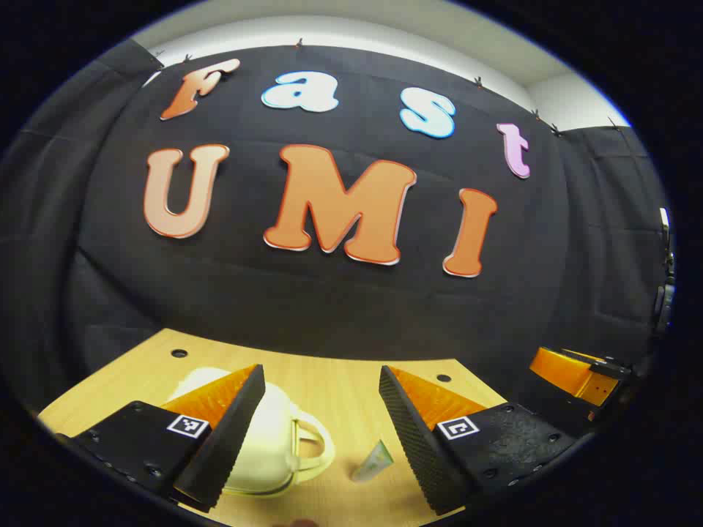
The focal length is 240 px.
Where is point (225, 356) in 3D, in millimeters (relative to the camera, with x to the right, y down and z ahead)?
(-372, 321, 578)

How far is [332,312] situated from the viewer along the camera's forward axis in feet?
2.082

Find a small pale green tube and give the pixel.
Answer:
(373, 462)

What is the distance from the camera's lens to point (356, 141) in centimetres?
53.9

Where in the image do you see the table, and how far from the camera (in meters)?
(325, 380), 0.579 meters

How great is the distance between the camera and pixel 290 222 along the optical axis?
556 millimetres

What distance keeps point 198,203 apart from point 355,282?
489mm

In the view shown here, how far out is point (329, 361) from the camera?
68.6 cm

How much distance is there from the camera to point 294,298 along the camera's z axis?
24.07 inches

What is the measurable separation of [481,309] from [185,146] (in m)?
1.078

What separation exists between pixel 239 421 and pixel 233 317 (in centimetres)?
60.1

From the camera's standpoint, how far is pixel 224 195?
1.699ft

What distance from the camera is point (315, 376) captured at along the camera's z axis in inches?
23.40

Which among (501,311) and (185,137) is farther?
(501,311)

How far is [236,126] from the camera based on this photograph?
47.0 cm

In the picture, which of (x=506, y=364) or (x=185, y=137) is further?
(x=506, y=364)

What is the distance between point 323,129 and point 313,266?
41.4 cm

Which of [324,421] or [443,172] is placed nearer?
[324,421]

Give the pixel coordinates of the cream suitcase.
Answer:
[270, 439]

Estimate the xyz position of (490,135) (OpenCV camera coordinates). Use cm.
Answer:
(49.3, -49.2, 58.4)
